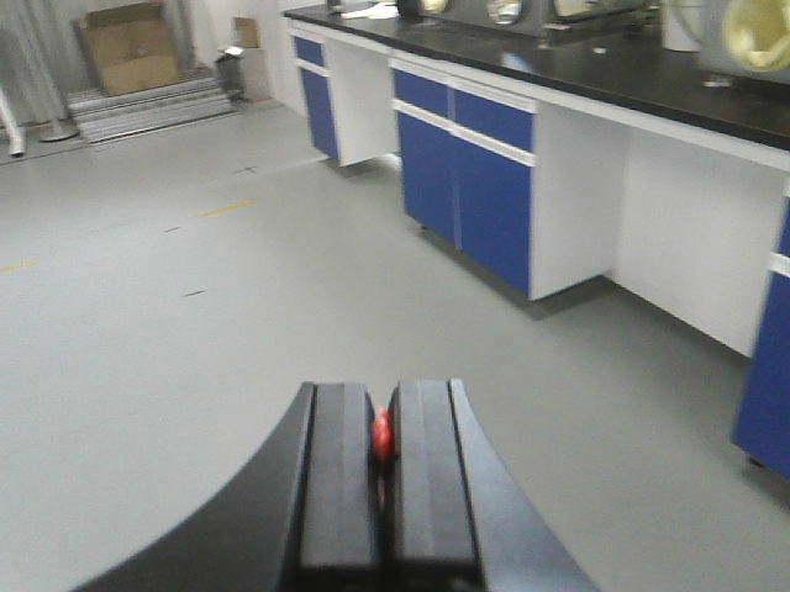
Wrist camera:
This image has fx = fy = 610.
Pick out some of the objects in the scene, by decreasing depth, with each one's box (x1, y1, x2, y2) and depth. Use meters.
cardboard box: [233, 17, 260, 48], 4.234 m
blue cabinet: [300, 68, 339, 160], 2.845 m
blue cabinet: [294, 37, 325, 67], 2.759 m
blue cabinet: [397, 112, 458, 244], 2.109 m
blue cabinet: [394, 69, 451, 118], 1.916 m
blue cabinet: [454, 138, 531, 294], 1.775 m
blue cabinet: [453, 88, 533, 152], 1.609 m
metal box: [699, 0, 790, 84], 1.166 m
yellow cable spool: [722, 0, 790, 72], 1.075 m

